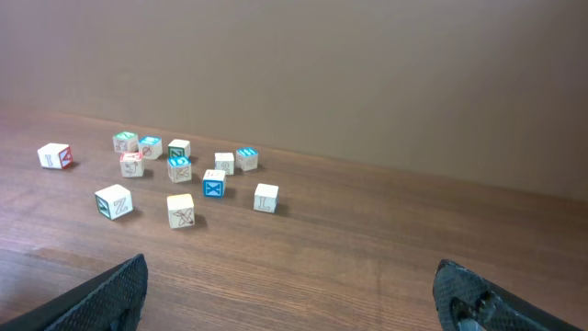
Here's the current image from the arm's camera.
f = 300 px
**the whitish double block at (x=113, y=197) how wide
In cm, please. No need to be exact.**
4

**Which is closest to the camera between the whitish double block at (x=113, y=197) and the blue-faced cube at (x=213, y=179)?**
whitish double block

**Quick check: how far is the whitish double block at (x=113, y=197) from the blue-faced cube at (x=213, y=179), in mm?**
130

